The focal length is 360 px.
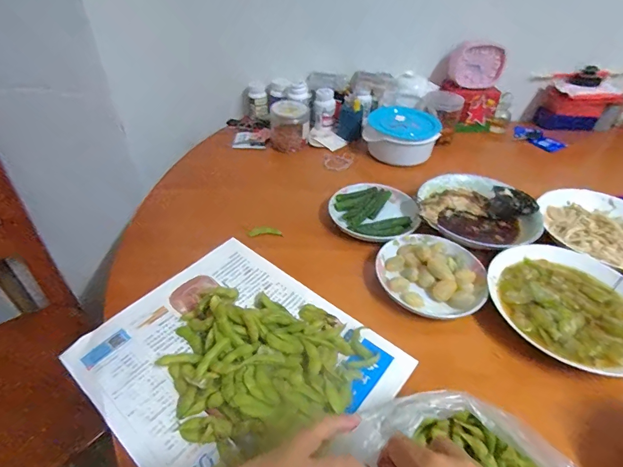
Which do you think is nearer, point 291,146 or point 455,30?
point 291,146

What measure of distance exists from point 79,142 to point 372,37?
807mm

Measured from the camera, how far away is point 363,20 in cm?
98.4

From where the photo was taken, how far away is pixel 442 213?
2.074ft

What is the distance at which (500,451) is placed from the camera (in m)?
0.34

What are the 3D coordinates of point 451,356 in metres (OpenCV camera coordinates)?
(0.190, 0.167, 0.495)

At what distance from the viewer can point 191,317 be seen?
1.561ft

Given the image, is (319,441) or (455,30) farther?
(455,30)

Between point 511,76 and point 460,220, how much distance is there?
0.61 m

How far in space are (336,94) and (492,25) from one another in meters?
0.48

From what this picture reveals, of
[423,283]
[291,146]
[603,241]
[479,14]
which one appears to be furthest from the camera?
[479,14]

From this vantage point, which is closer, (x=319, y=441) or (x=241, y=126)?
(x=319, y=441)

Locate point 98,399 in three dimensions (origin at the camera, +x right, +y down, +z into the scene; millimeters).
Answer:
(-234, 183, 401)

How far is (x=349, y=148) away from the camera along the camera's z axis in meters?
0.85

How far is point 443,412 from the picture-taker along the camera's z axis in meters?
0.35

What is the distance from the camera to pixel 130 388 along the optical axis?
1.349ft

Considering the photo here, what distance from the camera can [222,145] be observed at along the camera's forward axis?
0.84 metres

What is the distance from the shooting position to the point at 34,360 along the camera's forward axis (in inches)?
35.98

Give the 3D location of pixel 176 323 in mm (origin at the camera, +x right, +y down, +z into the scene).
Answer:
(-176, 117, 474)

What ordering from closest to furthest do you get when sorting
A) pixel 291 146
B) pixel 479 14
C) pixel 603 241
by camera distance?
pixel 603 241 → pixel 291 146 → pixel 479 14

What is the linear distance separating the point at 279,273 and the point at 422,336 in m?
0.23

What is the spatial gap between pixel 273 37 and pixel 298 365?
849 mm

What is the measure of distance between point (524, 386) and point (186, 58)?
87.7 centimetres
